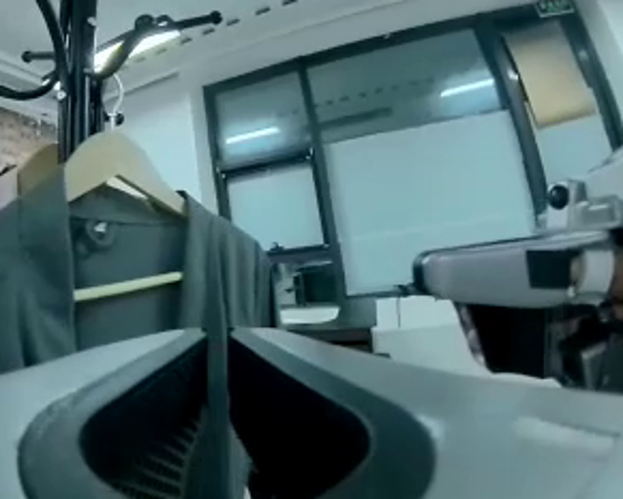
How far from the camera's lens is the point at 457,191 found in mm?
2537

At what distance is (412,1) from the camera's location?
2.06 metres

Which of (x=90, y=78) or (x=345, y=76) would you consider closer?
(x=90, y=78)

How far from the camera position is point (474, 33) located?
7.867 ft

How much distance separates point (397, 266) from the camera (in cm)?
266.6

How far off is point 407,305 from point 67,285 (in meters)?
2.31

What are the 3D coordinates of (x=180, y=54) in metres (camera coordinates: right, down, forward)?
(-1.097, -1.700, 2.331)

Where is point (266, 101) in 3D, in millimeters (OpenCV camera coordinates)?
(-375, -1343, 2736)

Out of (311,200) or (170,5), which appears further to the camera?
(311,200)

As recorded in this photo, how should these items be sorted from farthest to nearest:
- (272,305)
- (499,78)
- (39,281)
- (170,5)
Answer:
1. (499,78)
2. (170,5)
3. (272,305)
4. (39,281)

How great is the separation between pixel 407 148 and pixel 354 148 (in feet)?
1.42

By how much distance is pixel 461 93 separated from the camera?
2477mm

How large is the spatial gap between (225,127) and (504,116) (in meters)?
2.43

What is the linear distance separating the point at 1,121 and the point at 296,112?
103.14 inches

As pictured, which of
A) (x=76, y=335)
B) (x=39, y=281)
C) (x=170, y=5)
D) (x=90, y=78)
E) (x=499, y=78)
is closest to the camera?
(x=39, y=281)

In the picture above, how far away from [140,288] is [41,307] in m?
0.10

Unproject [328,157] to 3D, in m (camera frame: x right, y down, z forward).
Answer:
(0.159, -0.759, 2.666)

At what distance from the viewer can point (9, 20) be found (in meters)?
1.23

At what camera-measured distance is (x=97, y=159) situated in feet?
0.75

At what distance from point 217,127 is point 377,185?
5.123 feet

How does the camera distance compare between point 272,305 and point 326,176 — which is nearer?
point 272,305

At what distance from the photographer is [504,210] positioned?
249.8 centimetres

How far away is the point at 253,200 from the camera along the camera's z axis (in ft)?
9.14
